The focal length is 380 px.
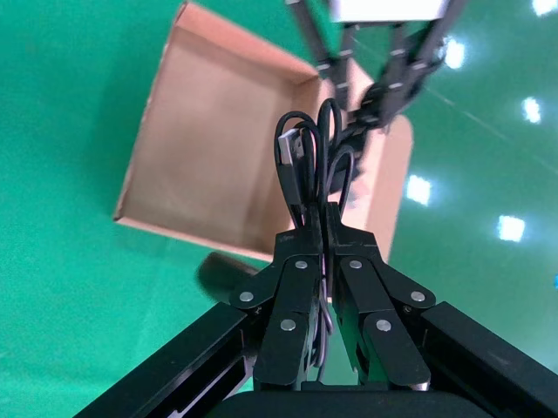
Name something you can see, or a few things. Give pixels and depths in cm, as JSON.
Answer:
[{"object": "box", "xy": [188, 173], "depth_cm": 44.8}]

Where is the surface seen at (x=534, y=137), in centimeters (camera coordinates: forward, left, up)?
(79.0, -55.4, 15.6)

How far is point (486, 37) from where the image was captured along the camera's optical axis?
2.322 feet

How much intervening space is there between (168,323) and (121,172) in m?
0.176

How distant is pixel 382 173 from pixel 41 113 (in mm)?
439

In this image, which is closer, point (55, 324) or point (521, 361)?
point (521, 361)

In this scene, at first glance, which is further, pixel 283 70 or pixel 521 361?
pixel 283 70

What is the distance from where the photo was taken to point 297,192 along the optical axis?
153 millimetres

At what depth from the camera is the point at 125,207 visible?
1.365ft

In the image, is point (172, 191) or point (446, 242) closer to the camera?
point (172, 191)

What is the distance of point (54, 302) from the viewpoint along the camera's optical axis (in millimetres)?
388

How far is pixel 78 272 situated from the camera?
39.8 cm

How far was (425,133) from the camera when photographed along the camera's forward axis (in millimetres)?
633

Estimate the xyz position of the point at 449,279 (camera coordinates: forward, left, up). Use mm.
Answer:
(666, -307, -126)

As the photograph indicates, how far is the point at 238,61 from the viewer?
1.555 feet

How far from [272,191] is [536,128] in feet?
2.170

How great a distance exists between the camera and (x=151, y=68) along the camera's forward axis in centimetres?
42.9

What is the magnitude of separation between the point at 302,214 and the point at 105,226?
0.319 meters
